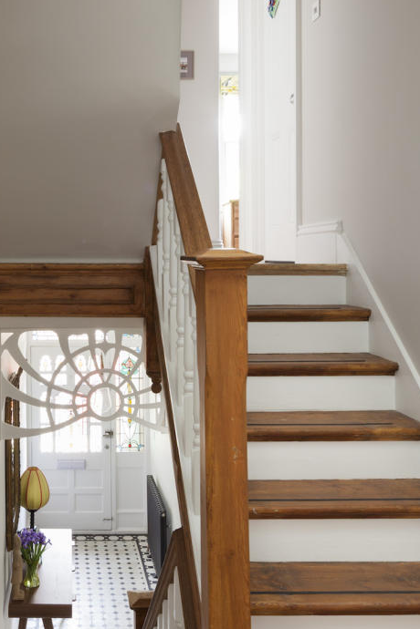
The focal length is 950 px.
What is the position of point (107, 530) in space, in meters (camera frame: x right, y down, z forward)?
(-1.10, 2.31, 10.82)

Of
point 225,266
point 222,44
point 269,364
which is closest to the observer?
point 225,266

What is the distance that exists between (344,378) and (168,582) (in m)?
0.86

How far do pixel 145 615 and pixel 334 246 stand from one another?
171cm

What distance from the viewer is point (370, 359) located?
3.41 meters

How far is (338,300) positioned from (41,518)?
763 centimetres

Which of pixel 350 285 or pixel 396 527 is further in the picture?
pixel 350 285

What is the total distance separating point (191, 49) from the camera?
7.26 meters

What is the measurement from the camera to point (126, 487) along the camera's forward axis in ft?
35.6

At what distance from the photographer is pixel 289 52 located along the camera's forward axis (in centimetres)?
535

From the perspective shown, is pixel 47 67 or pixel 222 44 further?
pixel 222 44

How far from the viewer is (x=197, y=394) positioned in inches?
92.3

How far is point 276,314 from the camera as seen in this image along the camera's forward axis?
351 cm

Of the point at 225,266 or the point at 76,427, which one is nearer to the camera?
the point at 225,266

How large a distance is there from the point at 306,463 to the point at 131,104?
125 cm

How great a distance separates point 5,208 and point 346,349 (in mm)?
1372

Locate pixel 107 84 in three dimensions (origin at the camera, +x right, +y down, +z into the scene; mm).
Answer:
(-320, -714, 2901)

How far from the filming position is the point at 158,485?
938cm

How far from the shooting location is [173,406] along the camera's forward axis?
2912 mm

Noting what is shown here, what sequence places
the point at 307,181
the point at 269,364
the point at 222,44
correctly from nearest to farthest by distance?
the point at 269,364
the point at 307,181
the point at 222,44

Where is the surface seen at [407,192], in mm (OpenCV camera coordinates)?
(678, -416, 3192)

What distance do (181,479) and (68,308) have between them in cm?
154

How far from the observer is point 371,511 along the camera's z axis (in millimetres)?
2637
